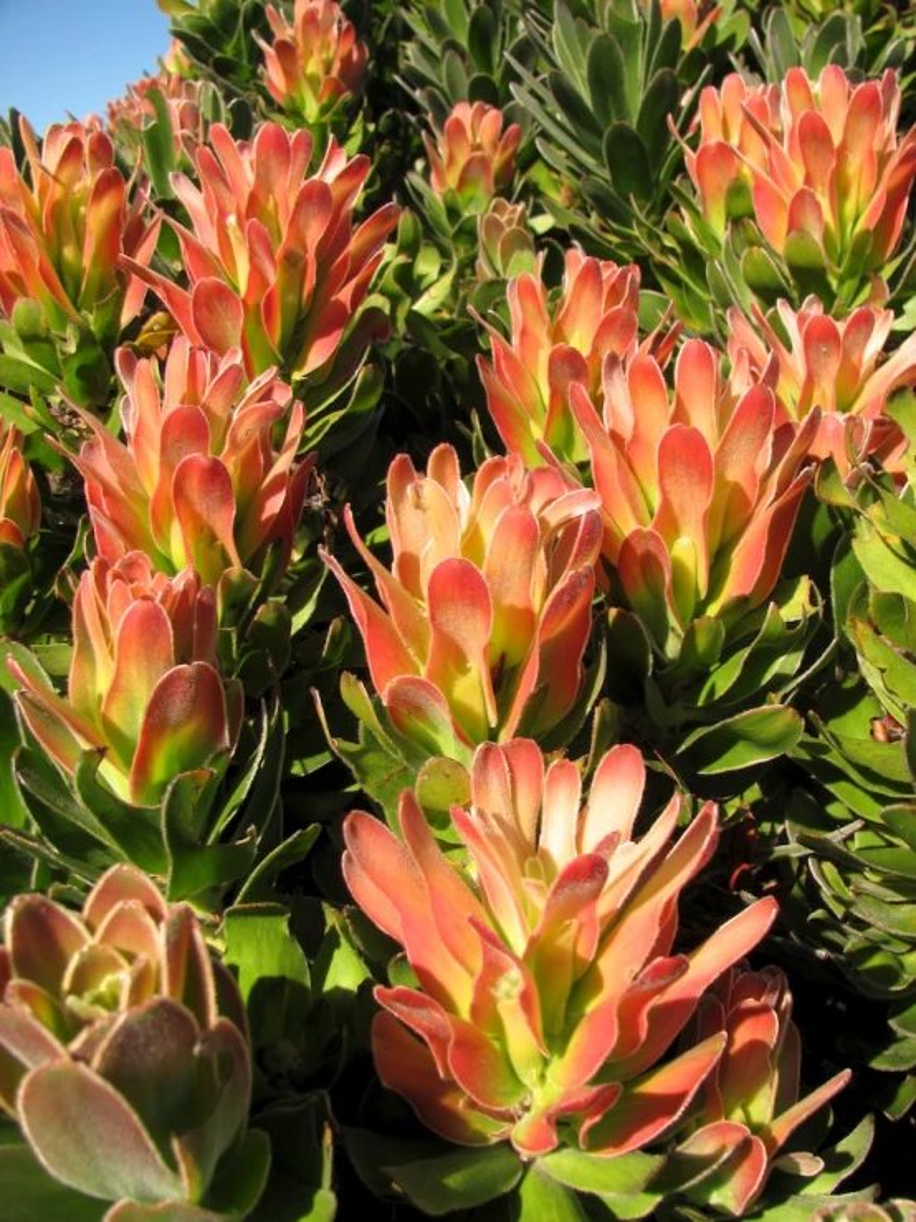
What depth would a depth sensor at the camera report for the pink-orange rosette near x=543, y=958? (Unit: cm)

33.7 centimeters

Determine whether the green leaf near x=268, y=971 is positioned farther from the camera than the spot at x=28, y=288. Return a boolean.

False

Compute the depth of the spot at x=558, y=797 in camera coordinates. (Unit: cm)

35.8 centimeters

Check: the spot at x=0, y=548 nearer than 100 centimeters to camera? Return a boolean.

True

